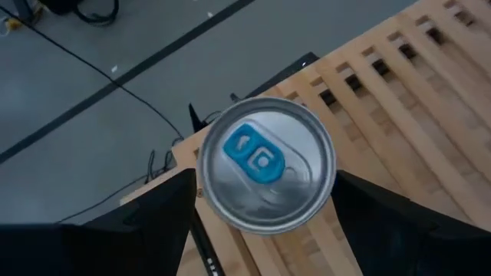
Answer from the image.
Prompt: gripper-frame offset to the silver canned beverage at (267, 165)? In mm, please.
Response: To get to the silver canned beverage at (267, 165): 3 mm left, 16 mm up and 15 mm back.

